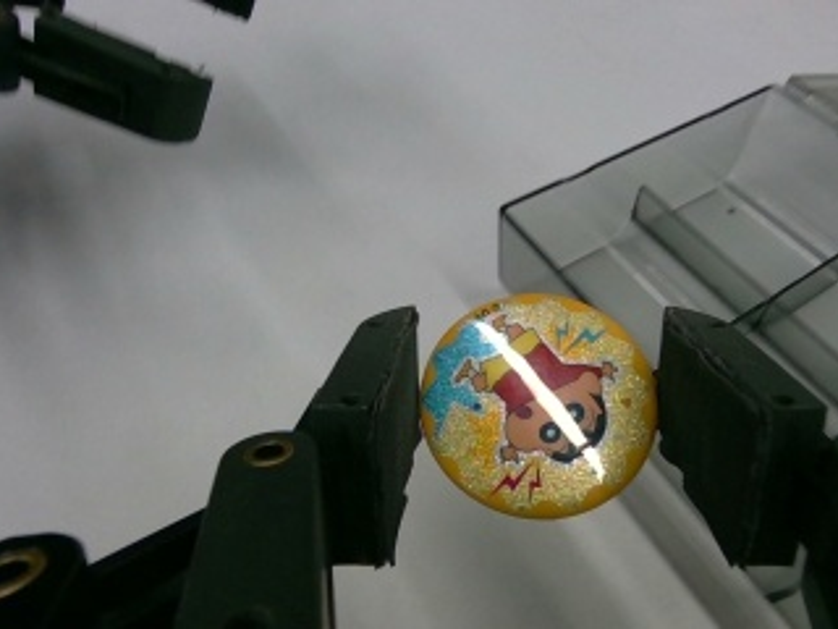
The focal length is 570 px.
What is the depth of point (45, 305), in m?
0.20
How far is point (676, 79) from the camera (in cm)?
28.4
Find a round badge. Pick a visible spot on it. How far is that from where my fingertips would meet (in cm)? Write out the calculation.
Where the fingertips would meet: at (533, 358), depth ≈ 11.2 cm
Round badge: at (538, 386), depth ≈ 8.9 cm
Forward = object depth − fingertip depth = 8.9 − 11.2 = -2.3 cm
Right of the fingertips ≈ -0.1 cm
Down from the fingertips ≈ 0.3 cm
Distance = √(forward² + right² + down²) = √((-2.3)² + (-0.1)² + 0.3²) = 2.3 cm
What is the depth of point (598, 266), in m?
0.21
